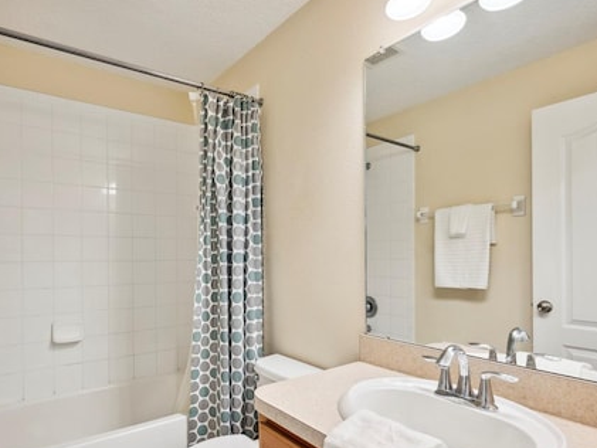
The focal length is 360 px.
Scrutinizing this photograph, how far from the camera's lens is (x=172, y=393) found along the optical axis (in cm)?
234

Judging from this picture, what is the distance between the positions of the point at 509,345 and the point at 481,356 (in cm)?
8

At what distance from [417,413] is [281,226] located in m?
1.06

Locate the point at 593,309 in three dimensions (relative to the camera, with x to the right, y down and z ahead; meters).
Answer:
(0.73, 0.22, 1.03)

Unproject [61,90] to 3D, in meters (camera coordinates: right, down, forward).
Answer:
(-1.53, -0.86, 2.13)

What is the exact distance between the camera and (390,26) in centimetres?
146

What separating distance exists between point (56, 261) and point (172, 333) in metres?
0.93

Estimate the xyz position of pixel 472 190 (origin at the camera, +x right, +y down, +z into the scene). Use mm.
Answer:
(542, -101, 1267)

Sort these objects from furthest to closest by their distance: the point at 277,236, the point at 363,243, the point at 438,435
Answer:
the point at 277,236, the point at 363,243, the point at 438,435

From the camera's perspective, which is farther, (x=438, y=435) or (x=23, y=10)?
(x=23, y=10)

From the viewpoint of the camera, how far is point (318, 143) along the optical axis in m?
1.71

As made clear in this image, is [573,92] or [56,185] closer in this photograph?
[573,92]

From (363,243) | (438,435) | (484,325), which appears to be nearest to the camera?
(438,435)

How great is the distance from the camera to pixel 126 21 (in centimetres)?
179

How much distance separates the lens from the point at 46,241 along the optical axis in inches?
77.4

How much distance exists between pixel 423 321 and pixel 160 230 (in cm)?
185

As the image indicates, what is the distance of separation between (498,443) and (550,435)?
0.42ft

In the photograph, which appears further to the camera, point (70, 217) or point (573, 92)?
point (70, 217)

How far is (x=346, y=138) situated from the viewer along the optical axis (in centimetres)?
159

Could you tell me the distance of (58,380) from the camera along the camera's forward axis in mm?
1930

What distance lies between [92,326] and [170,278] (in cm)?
61

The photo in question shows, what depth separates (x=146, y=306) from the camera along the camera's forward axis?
92.4 inches

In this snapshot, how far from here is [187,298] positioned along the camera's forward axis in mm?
2557
